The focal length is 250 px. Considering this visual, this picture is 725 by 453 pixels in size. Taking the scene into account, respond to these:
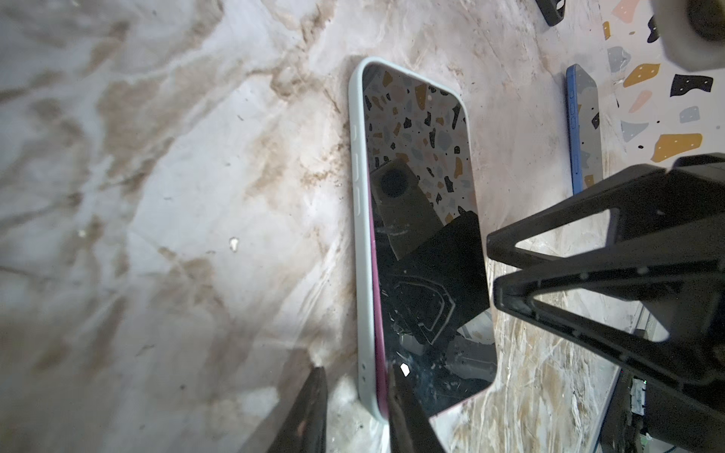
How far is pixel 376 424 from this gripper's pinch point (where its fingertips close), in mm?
33

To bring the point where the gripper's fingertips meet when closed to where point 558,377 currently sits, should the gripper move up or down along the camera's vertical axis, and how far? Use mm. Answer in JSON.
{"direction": "down", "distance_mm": 58}

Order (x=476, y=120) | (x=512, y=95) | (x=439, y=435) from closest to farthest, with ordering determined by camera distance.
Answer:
(x=439, y=435)
(x=476, y=120)
(x=512, y=95)

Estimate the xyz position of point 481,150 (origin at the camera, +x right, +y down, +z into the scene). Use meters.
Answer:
(0.085, -0.056, 0.175)

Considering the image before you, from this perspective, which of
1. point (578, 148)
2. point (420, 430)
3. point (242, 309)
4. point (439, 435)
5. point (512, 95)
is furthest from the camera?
point (578, 148)

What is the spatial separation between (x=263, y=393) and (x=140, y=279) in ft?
0.168

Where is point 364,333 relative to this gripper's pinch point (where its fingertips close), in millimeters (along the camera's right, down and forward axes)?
(4, -13, 12)

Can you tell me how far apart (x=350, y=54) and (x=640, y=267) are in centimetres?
13.9

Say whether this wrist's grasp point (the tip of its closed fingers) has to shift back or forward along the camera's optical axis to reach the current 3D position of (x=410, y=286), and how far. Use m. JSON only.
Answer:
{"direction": "forward", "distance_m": 0.021}

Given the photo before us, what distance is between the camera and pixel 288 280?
96 millimetres

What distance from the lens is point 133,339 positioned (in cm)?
7.1

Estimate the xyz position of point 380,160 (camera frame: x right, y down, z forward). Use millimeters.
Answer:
(11, -33, 116)

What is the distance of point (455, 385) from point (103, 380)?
0.130 m

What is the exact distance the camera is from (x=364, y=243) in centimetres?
10.8

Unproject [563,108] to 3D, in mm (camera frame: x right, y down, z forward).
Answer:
(217, -128, 268)

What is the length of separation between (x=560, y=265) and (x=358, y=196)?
0.086m

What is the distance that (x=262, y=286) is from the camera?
0.297ft

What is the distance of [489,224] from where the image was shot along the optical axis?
0.570 ft

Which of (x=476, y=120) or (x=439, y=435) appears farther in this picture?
(x=476, y=120)

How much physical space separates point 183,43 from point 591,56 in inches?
18.93

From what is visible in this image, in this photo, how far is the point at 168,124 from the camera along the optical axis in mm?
79

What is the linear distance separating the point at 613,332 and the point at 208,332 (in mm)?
154

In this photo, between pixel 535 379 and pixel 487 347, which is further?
pixel 535 379

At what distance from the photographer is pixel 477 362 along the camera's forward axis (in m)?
0.132

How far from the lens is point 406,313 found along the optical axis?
112 mm

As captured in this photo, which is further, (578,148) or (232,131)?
(578,148)

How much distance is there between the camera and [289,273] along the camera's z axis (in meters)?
0.096
